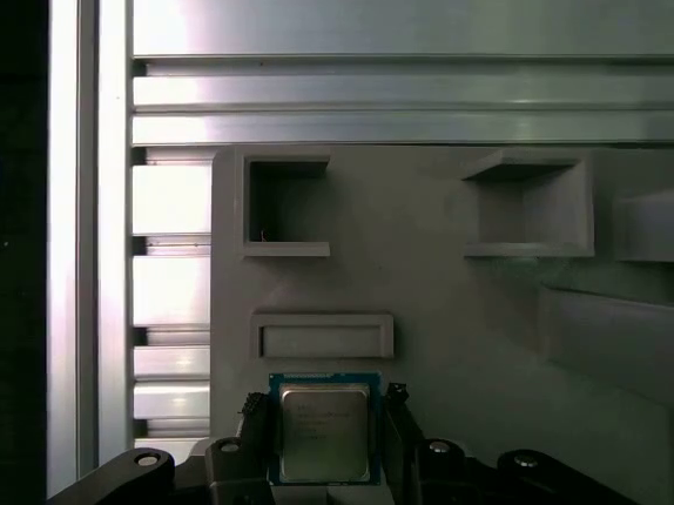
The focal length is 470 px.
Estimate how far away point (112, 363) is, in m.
0.204
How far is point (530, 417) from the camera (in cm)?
19.9
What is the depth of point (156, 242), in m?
0.210
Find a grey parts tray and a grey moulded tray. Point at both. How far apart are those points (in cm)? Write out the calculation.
Grey parts tray: pixel (390, 208), depth ~ 20.1 cm
Grey moulded tray: pixel (528, 194), depth ~ 19.4 cm
Difference in the image plane ~ 5.7 cm
Depth difference = 20.1 - 19.4 = 0.7 cm
Distance = sqrt(difference in the image plane**2 + depth difference**2) = sqrt(5.7**2 + 0.7**2) = 5.7 cm
